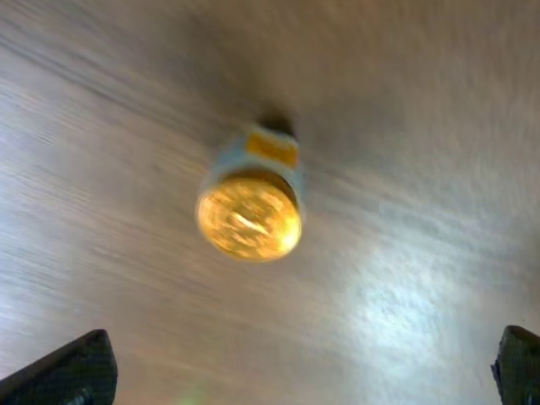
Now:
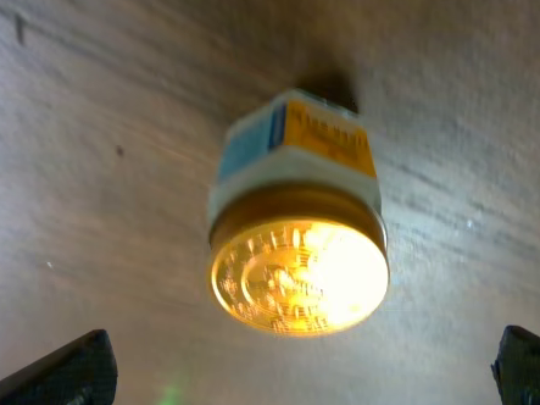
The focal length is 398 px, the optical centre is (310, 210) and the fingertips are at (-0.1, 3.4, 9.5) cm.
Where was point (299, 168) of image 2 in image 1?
[251, 162]
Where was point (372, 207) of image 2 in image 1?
[292, 186]
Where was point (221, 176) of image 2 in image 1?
[211, 172]
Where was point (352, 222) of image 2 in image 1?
[279, 188]
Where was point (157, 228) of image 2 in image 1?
[176, 221]
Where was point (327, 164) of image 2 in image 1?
[266, 160]
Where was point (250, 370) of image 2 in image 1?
[250, 346]
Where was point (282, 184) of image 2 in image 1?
[242, 170]
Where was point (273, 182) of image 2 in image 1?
[237, 170]
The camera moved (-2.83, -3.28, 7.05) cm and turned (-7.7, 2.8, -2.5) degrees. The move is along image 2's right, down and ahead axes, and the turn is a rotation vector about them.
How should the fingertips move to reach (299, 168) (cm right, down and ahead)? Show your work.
Same point in image 1: (251, 162)
Lens distortion: small
Corrected for the turn = (251, 162) rotated by (7.7, -2.8, 2.5) degrees = (233, 103)
Disparity in x = 233 − 299 = -66 px
Pixels from centre = 233 − 310 = -77 px
Depth = (focal length × move right − pixels from centre × move ahead) ÷ disparity = (398 × (-2.83) − (-77) × 7.05) ÷ (-66) = (-1126.34 − (-542.85)) ÷ (-66) = -583.49 ÷ (-66) = 8.8 cm
Right of the camera = (x − centre x) × depth ÷ focal length = (299 − 310) × 8.8 ÷ 398 = -0.2 cm
Down from the camera = (y − centre y) × depth ÷ focal length = (168 − 210) × 8.8 ÷ 398 = -0.9 cm
Offset = (right, down, depth) − fingertips = (-0.2, -0.9, 8.8) − (-0.1, 3.4, 9.5) = (-0.1, -4.3, -0.7) cm
Between the fingers? no
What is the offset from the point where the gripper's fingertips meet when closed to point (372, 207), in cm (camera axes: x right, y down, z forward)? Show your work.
Same point in image 1: (292, 186)
Lens distortion: small
Corrected for the turn = (292, 186) rotated by (7.7, -2.8, 2.5) degrees = (274, 130)
Disparity in x = 274 − 372 = -98 px
Pixels from centre = 274 − 310 = -36 px
Depth = (focal length × move right − pixels from centre × move ahead) ÷ disparity = (398 × (-2.83) − (-36) × 7.05) ÷ (-98) = (-1126.34 − (-253.8)) ÷ (-98) = -872.54 ÷ (-98) = 8.9 cm
Right of the camera = (x − centre x) × depth ÷ focal length = (372 − 310) × 8.9 ÷ 398 = 1.4 cm
Down from the camera = (y − centre y) × depth ÷ focal length = (207 − 210) × 8.9 ÷ 398 = -0.1 cm
Offset = (right, down, depth) − fingertips = (1.4, -0.1, 8.9) − (-0.1, 3.4, 9.5) = (1.5, -3.5, -0.6) cm
Between the fingers? no
